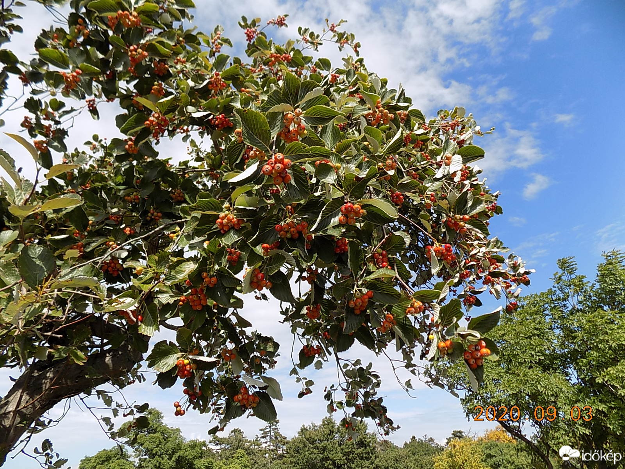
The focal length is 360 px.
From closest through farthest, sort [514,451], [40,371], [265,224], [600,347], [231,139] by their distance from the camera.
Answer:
[265,224]
[231,139]
[40,371]
[600,347]
[514,451]

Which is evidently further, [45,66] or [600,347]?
[600,347]

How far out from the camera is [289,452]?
20016 millimetres

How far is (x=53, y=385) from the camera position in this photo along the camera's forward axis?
2.68 metres

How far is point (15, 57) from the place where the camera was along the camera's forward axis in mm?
2617

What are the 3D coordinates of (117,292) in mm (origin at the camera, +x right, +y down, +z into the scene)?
(-1487, 440, 2750)

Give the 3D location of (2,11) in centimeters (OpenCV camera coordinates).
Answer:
(-248, -179, 289)

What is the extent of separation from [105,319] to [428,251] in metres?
2.50

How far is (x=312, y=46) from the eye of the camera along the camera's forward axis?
382cm

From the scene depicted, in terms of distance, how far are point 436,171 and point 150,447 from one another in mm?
20867

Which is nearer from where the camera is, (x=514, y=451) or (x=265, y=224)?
(x=265, y=224)

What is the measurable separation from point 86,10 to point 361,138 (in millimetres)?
2218

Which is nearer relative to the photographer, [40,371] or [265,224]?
[265,224]

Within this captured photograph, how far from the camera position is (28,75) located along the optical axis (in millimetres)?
2652

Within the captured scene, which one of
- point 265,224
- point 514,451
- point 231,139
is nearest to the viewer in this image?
point 265,224

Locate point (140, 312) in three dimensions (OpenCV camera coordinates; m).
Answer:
(-0.97, 0.44, 2.03)

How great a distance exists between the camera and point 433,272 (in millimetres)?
1850

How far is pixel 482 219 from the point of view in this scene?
7.89ft

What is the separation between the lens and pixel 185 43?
2.95 meters

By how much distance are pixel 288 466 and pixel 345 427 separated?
19.4m

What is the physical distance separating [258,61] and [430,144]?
6.00 feet

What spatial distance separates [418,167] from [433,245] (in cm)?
51

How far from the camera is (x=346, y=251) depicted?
1755mm
